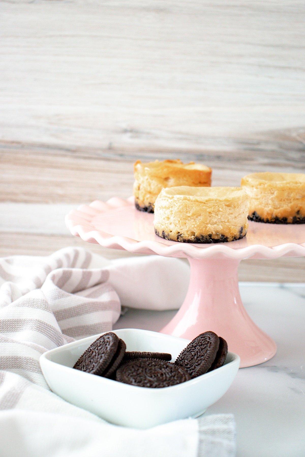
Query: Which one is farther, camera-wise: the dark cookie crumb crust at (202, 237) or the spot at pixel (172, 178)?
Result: I think the spot at pixel (172, 178).
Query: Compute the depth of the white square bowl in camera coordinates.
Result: Depth: 400 mm.
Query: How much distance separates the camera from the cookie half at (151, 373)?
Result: It's roughly 415 mm from the lens.
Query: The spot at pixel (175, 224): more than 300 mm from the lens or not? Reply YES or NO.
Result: YES
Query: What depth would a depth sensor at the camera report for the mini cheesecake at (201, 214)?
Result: Maybe 487 mm.
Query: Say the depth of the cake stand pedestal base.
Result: I'd say 546 mm.
